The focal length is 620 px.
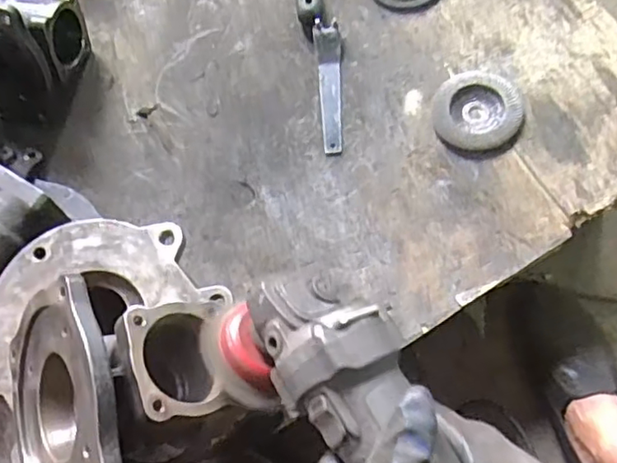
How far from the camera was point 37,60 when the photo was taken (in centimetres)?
65.7

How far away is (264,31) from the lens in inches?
29.86

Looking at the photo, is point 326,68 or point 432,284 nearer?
point 432,284

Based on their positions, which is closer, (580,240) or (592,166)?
(592,166)

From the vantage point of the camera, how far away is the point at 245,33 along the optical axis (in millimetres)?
761

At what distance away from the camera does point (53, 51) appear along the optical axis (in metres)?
0.684

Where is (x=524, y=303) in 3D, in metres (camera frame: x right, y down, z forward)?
(0.266, 0.089, 0.761)

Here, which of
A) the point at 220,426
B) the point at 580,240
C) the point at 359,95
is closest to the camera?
the point at 220,426

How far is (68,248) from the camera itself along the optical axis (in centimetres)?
52.1

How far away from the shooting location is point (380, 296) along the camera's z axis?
2.093 ft

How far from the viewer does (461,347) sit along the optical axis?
2.500ft

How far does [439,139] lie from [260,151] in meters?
0.203

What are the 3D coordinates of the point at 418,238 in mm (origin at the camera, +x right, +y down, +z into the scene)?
(117, 7, 655)

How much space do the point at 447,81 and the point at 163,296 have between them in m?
0.414

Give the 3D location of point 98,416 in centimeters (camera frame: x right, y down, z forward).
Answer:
(-12.1, 10.6, 35.6)

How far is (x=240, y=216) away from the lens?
68.5 cm

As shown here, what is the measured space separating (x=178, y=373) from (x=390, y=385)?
199 mm

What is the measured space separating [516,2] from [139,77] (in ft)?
1.516

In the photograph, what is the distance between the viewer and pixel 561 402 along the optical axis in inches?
27.09

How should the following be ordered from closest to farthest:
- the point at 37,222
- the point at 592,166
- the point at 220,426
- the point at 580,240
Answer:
the point at 220,426 → the point at 37,222 → the point at 592,166 → the point at 580,240

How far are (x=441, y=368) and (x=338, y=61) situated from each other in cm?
39.3

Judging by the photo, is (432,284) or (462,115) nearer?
(432,284)

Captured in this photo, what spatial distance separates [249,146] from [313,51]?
0.142 meters
